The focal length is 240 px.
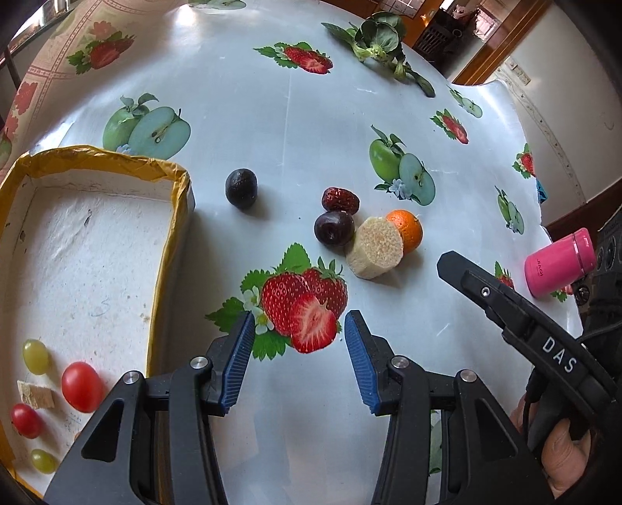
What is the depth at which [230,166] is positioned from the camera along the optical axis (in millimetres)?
170

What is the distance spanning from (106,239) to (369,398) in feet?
0.591

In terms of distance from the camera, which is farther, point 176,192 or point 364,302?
point 364,302

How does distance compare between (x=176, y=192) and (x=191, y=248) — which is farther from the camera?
(x=191, y=248)

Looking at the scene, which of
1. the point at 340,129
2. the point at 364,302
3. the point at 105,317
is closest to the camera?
the point at 105,317

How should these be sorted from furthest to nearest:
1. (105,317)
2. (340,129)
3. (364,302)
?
(340,129) → (364,302) → (105,317)

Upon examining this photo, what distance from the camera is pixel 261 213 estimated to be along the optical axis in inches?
6.65

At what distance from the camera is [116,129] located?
145 mm

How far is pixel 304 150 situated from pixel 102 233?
17.3cm

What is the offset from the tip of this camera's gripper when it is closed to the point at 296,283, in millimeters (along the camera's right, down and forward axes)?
(-2, -15, 31)

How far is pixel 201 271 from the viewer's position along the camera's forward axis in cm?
14.6

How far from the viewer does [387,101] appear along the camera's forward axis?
0.791 ft

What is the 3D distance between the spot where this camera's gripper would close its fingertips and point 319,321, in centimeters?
3.1

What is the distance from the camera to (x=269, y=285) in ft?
0.510

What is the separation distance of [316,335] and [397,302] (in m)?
0.072

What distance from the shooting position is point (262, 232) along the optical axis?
0.166 m

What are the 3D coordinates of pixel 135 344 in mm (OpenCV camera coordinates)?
(-101, 56, 115)

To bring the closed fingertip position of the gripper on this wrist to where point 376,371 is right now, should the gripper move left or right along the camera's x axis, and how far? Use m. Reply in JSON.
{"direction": "right", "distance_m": 0.027}

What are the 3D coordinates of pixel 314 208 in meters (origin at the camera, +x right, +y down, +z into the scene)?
(0.012, -0.036, 0.182)

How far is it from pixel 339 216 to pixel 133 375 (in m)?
0.147

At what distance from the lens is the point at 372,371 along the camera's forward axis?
7.4cm

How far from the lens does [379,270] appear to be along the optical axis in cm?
15.7

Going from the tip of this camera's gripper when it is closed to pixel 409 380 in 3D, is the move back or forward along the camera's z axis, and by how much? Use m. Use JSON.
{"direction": "back", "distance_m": 0.064}

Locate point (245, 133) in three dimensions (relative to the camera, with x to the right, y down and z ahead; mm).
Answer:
(-45, -100, 177)

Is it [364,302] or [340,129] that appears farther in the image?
[340,129]

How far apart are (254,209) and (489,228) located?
293mm

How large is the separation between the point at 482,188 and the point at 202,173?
1.162 feet
